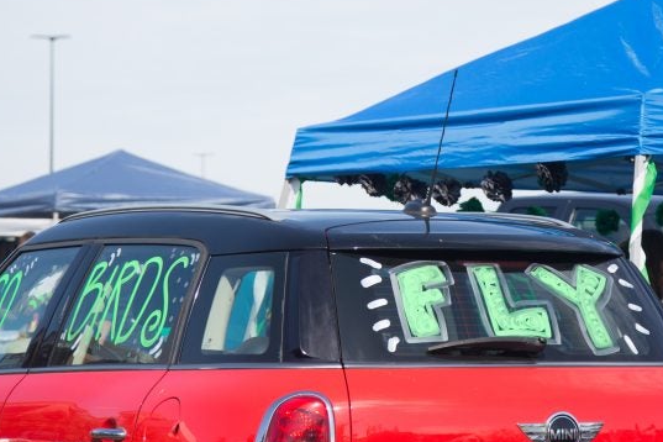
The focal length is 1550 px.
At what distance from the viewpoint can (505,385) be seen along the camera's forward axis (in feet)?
13.7

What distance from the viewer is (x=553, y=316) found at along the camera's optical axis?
4.53 metres

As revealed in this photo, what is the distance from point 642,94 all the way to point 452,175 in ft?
11.9

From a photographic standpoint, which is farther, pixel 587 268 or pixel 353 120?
pixel 353 120

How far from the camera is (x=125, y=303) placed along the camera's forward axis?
5021 mm

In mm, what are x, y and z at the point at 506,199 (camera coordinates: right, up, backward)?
(1260, 155, -11149)

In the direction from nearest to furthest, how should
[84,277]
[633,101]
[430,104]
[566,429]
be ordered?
[566,429]
[84,277]
[633,101]
[430,104]

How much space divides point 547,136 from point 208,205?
4.15m

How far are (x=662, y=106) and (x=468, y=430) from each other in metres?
4.50

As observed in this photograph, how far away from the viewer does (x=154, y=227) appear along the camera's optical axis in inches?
200

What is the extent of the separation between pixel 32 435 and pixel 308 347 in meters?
1.40

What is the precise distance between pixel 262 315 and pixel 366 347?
343 millimetres

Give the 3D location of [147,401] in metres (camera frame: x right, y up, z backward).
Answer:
(-0.53, -0.53, -4.53)

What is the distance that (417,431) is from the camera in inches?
160

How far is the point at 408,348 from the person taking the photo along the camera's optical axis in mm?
4225

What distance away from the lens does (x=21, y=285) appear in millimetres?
5808

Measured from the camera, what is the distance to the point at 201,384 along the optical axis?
4.34 metres

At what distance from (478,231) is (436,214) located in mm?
313

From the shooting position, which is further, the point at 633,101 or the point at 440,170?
the point at 440,170

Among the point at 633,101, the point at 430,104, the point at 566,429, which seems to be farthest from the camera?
the point at 430,104

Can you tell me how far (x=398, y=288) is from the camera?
4336 millimetres

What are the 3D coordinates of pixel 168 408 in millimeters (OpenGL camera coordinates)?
(-460, -528, -4404)

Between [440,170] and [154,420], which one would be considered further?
[440,170]
